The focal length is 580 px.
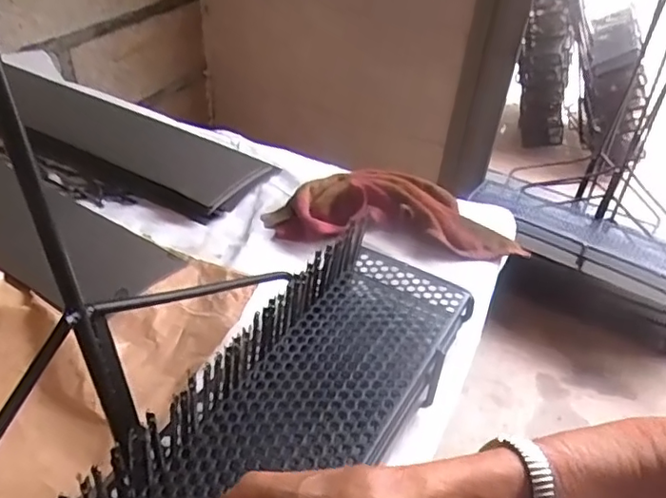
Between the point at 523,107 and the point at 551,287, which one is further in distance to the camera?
the point at 523,107

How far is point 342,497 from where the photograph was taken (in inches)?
11.97

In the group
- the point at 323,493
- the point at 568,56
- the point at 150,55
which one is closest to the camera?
the point at 323,493

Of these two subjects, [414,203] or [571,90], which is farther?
[571,90]

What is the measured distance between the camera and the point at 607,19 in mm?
2023

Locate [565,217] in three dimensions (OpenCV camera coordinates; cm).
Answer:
(59.9, -8.2, 148.6)

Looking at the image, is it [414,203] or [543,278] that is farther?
[543,278]

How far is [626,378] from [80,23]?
170.2cm

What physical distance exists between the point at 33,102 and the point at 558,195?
4.699ft

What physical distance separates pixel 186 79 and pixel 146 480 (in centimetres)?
175.9

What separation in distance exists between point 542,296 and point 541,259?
3.90 inches

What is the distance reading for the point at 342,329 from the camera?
20.59 inches

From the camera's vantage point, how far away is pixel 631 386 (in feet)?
4.910

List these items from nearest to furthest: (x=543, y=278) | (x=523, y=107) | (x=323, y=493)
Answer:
(x=323, y=493) < (x=543, y=278) < (x=523, y=107)

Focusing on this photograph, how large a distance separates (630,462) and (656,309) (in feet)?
4.021

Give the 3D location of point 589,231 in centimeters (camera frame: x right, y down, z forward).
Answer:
(63.8, -4.4, 143.5)

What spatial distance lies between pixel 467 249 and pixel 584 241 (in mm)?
796

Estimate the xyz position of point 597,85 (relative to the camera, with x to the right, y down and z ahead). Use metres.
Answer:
(1.126, -0.700, 2.461)

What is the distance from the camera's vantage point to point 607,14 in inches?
80.67

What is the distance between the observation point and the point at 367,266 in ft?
1.987

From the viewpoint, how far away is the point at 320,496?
30.5 cm

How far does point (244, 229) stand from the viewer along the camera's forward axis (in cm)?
78.2

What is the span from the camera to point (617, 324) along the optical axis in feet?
4.817
